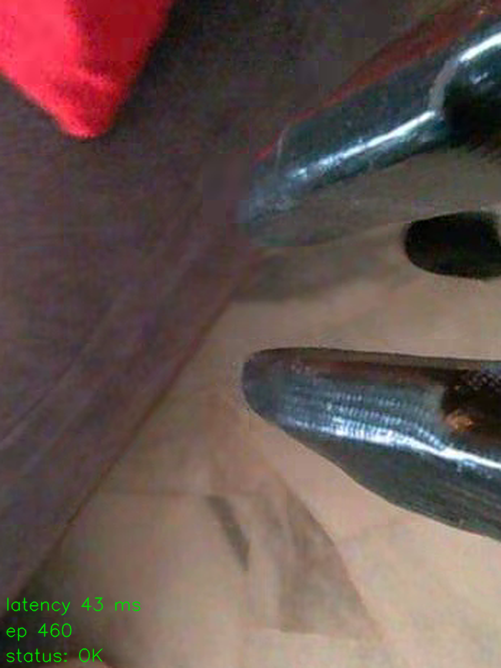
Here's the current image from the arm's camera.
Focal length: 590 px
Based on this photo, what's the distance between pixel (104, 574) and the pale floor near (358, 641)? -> It's about 33.7 cm.
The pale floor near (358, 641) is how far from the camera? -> Around 66.8 cm.
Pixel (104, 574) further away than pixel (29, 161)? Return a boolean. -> true
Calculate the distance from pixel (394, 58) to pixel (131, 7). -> Close to 21.2 cm.
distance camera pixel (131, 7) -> I'd estimate 23.5 cm.
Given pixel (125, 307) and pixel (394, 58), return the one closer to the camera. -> Pixel (394, 58) is the nearer one.
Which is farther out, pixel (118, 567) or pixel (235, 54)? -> Farther: pixel (118, 567)
